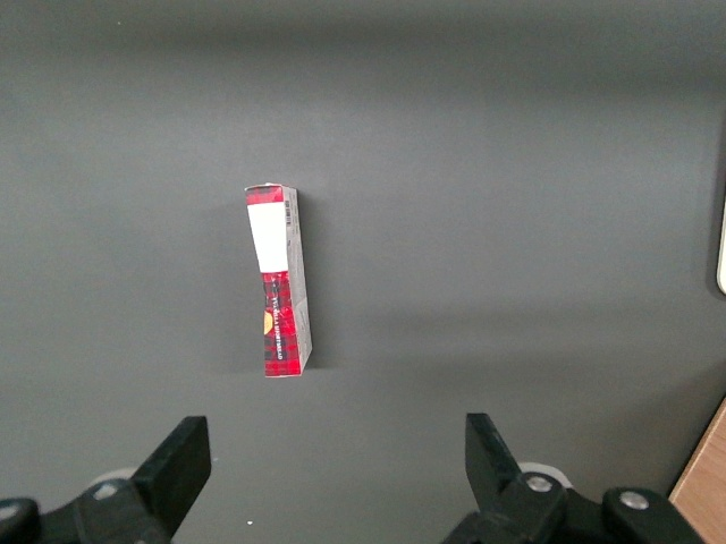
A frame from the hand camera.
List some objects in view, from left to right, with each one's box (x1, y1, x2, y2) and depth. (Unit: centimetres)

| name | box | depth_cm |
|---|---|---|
| white plastic object | [88, 467, 138, 487] | 60.2 |
| red and white box | [245, 184, 312, 377] | 44.8 |
| white plastic object | [518, 462, 573, 488] | 57.2 |

